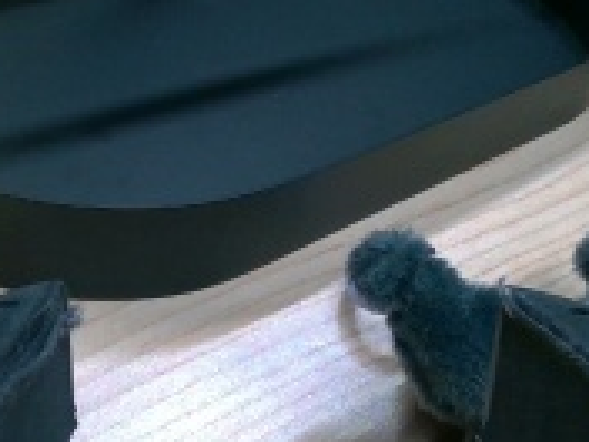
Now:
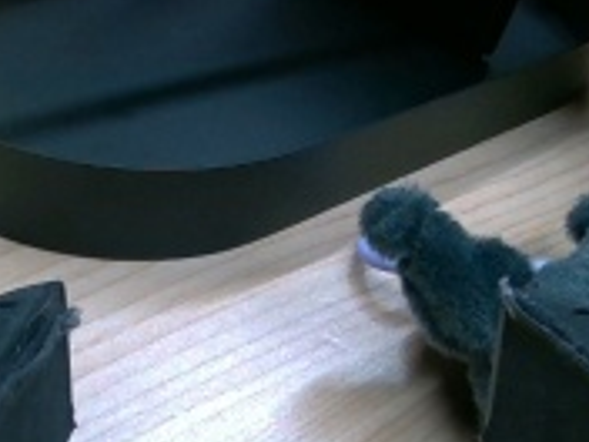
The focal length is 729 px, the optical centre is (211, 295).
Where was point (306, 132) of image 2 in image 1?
[296, 152]
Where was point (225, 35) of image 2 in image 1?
[212, 45]
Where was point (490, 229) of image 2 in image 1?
[491, 262]
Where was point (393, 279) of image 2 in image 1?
[383, 324]
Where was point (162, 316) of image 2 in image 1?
[133, 364]
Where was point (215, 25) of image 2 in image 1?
[202, 34]
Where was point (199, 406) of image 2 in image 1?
out of view
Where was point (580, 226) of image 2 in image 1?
out of view
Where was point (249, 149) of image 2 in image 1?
[234, 172]
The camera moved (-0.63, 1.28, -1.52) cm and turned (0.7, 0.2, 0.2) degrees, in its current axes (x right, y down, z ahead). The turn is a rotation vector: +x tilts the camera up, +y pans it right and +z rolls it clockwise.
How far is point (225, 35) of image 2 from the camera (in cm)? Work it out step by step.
In image 1: (212, 45)
Lens distortion: small
With the camera's turn undone = (212, 45) rotated by (-0.7, -0.2, -0.2) degrees = (209, 55)
Disparity in y = 55 - 35 = 20 px
Pixels from centre = 55 - 295 = -240 px
Depth = (focal length * move down - pixels from centre * move ahead) / disparity = (729 * 1.28 - (-240) * (-1.52)) / 20 = (933.12 - 364.8) / 20 = 568.32 / 20 = 28.4 cm
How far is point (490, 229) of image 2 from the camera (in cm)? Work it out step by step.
In image 1: (491, 262)
Lens distortion: small
With the camera's turn undone = (491, 262) rotated by (-0.7, -0.2, -0.2) degrees = (488, 270)
Disparity in y = 270 - 229 = 41 px
Pixels from centre = 270 - 295 = -25 px
Depth = (focal length * move down - pixels from centre * move ahead) / disparity = (729 * 1.28 - (-25) * (-1.52)) / 41 = (933.12 - 38) / 41 = 895.12 / 41 = 21.8 cm
